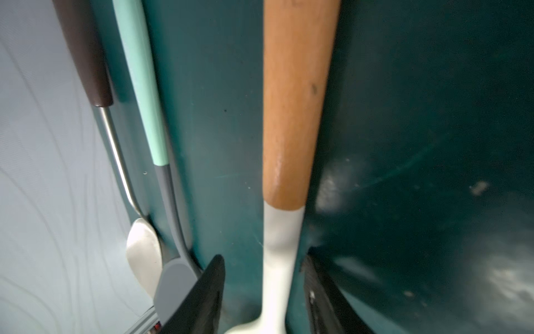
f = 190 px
Prompt: how far r the fingers from the mint-handled grey utensil at pixel <134, 41>
Tell me briefly.
Response: The distance from the fingertips to the mint-handled grey utensil at pixel <134, 41> is 14 centimeters.

